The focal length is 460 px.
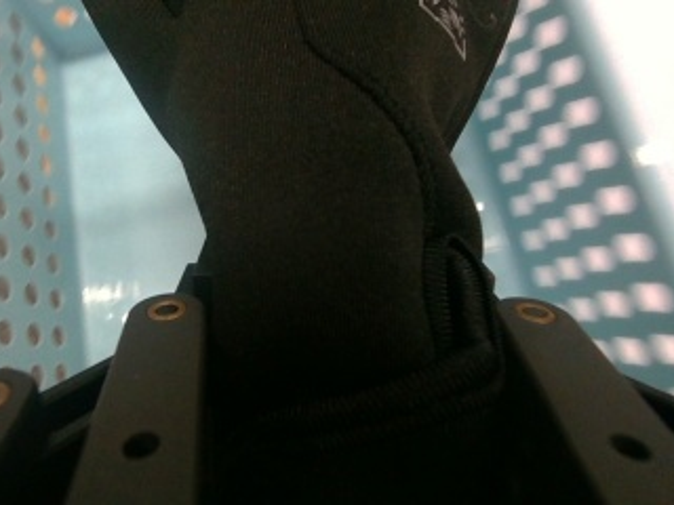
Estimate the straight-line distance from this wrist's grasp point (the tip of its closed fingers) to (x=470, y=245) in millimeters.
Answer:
35

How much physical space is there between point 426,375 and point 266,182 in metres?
0.040

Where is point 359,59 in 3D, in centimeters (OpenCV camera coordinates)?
(0.4, -3.2, 7.8)

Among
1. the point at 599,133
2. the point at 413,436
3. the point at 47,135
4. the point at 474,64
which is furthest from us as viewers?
the point at 47,135

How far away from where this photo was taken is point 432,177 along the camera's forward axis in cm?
8.4

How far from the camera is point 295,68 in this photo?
77 millimetres

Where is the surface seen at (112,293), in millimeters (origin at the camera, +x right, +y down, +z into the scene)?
(-101, 18, 196)

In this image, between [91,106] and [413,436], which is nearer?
[413,436]

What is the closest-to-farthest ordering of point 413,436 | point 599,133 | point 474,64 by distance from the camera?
point 413,436 → point 474,64 → point 599,133

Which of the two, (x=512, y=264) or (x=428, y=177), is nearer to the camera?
(x=428, y=177)

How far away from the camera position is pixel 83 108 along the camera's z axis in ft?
0.705

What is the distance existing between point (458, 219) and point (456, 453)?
0.133ft

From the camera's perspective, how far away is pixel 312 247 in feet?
0.240

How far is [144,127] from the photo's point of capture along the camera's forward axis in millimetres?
215

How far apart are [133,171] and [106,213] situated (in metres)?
0.024

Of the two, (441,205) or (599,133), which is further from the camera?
(599,133)

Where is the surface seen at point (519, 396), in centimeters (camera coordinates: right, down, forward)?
(2.7, 2.1, 7.0)

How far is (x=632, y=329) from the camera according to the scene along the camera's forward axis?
0.151m

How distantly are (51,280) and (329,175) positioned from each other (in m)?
0.156

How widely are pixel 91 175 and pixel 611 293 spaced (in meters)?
0.218

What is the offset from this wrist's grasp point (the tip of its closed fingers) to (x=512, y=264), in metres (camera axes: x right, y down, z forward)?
(0.076, 0.003, 0.094)

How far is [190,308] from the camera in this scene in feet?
0.261

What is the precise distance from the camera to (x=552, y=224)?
0.584ft

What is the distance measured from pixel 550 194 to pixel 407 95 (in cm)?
11.7

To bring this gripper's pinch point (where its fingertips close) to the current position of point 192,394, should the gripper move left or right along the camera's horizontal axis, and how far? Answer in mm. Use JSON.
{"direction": "left", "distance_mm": 19}

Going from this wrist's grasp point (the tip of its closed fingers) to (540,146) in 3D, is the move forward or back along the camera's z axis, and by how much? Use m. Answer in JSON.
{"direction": "forward", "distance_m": 0.065}

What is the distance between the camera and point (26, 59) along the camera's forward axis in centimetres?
19.2
